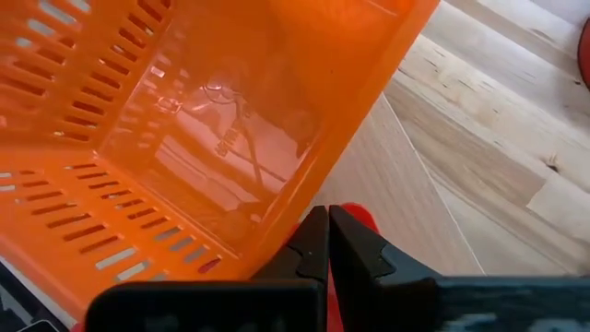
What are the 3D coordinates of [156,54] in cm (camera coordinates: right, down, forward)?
(-11.1, -8.6, 22.8)

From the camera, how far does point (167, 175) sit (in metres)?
0.227

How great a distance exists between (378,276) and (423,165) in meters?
0.289

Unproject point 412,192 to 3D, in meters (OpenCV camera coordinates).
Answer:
(0.121, 0.028, 0.324)

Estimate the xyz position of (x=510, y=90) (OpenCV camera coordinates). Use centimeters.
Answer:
(22.1, -8.0, 31.3)

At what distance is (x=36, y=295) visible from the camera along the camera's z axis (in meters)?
0.382

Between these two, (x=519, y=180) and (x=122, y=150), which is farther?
(x=519, y=180)

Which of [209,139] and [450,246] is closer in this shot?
[209,139]

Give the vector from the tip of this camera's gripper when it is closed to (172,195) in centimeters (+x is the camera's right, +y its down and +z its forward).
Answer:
(-10.7, 0.3, 11.7)

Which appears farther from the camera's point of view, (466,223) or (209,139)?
(466,223)

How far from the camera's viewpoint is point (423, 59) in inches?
12.91

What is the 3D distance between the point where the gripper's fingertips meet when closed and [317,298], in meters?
0.075

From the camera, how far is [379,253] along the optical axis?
0.228 ft

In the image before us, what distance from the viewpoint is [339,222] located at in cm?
8.9

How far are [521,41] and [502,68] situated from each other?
34mm

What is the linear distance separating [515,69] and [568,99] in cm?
5.8

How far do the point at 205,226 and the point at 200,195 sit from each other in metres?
0.024

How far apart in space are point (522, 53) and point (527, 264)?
0.717 ft

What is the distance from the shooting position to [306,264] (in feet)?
0.211

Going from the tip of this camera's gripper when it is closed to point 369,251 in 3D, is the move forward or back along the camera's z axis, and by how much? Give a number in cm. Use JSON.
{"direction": "back", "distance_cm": 3.9}

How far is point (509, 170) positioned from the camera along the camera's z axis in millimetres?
309

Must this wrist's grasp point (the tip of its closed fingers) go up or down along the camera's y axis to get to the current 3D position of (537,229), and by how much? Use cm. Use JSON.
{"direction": "down", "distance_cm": 4.5}

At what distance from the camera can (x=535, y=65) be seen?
311 mm

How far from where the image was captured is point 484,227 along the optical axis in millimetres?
311

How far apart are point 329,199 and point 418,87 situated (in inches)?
6.17
